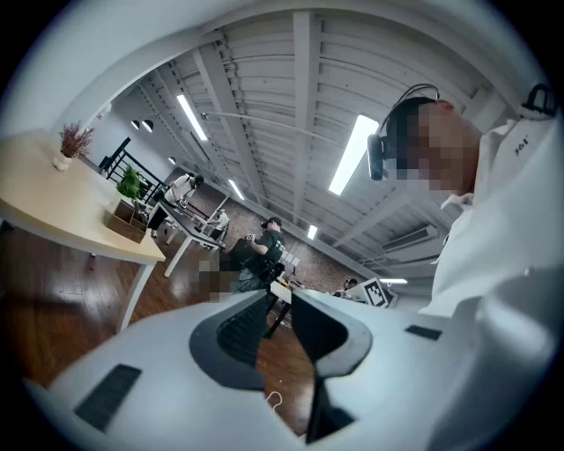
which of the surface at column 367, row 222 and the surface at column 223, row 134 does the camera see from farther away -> the surface at column 223, row 134
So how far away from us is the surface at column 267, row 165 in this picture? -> 10.8 feet
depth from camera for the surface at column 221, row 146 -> 12.0 feet
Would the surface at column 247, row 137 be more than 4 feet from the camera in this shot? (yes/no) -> yes
